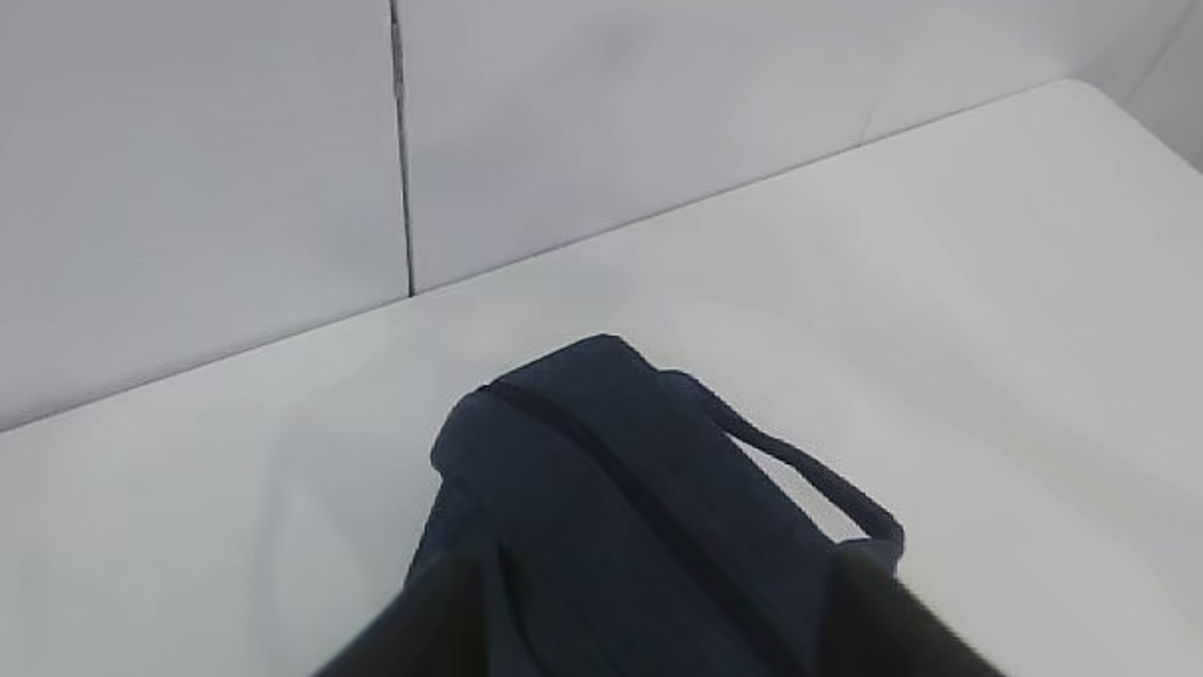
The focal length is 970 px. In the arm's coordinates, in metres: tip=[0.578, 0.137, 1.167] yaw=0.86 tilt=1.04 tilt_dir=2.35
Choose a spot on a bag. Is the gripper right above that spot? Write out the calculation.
Bag: pixel (656, 576)
Going straight down, the gripper lands: below the image
Gap right in the image ≈ 0.038 m
Gap up in the image ≈ 0.114 m
Image right, in the arm's axes = (cos(yaw), sin(yaw)) = (cos(0.86), sin(0.86)) = (0.652, 0.758)
Image up, in the arm's axes = (-sin(yaw), cos(yaw)) = (-0.758, 0.652)
Move = gap right * image right + gap up * image up = 0.038 * (0.652, 0.758) + 0.114 * (-0.758, 0.652) = (-0.062, 0.103) m
New position = tip + move = (0.578, 0.137) + (-0.062, 0.103) = (0.516, 0.240) m
Length of the move = sqrt((-0.062)^2 + 0.103^2) = 0.120 m
Lined up (within 0.02 m)? 0.120 >= 0.02, so no
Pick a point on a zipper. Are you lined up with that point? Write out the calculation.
Zipper: pixel (681, 542)
Going straight down, the gripper lands: below the image
Gap right in the image ≈ 0.047 m
Gap up in the image ≈ 0.128 m
Image right, in the arm's axes = (cos(yaw), sin(yaw)) = (cos(0.86), sin(0.86)) = (0.652, 0.758)
Image up, in the arm's axes = (-sin(yaw), cos(yaw)) = (-0.758, 0.652)
Move = gap right * image right + gap up * image up = 0.047 * (0.652, 0.758) + 0.128 * (-0.758, 0.652) = (-0.066, 0.119) m
New position = tip + move = (0.578, 0.137) + (-0.066, 0.119) = (0.512, 0.256) m
Length of the move = sqrt((-0.066)^2 + 0.119^2) = 0.136 m
Lined up (within 0.02 m)? 0.136 >= 0.02, so no
